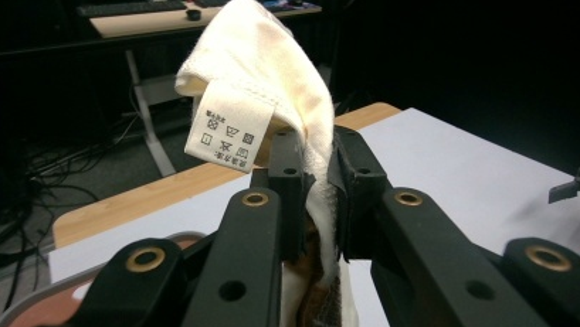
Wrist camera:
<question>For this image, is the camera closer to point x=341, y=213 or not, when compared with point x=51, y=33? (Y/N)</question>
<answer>Y</answer>
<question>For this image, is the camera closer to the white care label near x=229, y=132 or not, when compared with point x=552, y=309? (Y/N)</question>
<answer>N</answer>
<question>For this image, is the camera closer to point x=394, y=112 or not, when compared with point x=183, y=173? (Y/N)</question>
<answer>N</answer>
